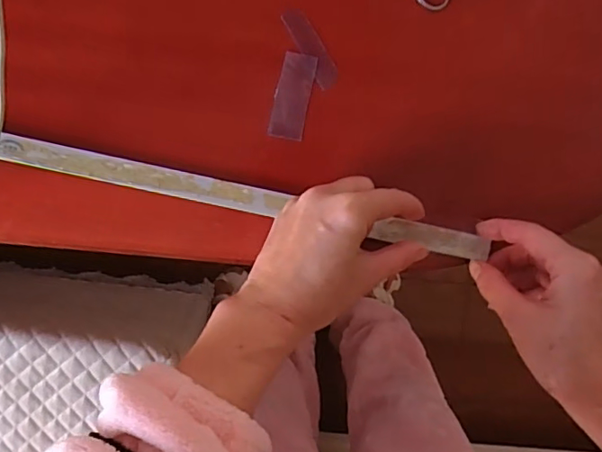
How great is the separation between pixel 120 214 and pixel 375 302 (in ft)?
2.35

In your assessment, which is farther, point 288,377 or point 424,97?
point 288,377

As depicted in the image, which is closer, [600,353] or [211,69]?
[600,353]

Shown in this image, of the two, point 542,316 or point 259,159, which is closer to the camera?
point 542,316

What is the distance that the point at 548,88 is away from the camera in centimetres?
37.4

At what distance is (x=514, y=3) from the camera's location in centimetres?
36.2

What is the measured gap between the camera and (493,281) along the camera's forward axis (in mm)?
359

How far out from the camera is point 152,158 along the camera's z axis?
0.36 metres

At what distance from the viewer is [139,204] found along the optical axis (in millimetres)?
361

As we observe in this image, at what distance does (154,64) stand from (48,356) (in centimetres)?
44.0

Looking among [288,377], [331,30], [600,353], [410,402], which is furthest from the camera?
[288,377]

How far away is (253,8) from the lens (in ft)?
1.21

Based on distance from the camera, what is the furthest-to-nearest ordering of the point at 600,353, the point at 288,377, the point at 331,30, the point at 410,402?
the point at 288,377 > the point at 410,402 > the point at 331,30 > the point at 600,353

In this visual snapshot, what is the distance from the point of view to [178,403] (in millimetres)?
248

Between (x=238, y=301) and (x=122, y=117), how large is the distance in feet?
0.49

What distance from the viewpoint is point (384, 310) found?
1.00 meters

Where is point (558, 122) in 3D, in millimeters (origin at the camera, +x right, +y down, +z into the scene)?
(180, -73, 376)

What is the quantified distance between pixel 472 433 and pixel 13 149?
121.1 cm

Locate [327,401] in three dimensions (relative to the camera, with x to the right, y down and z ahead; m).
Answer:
(0.050, 0.338, 1.032)

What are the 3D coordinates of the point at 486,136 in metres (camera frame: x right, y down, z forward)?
(0.131, -0.063, 0.379)

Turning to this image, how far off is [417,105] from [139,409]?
26.3 centimetres

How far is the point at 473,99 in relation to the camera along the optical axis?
0.37m

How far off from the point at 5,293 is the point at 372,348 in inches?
22.88
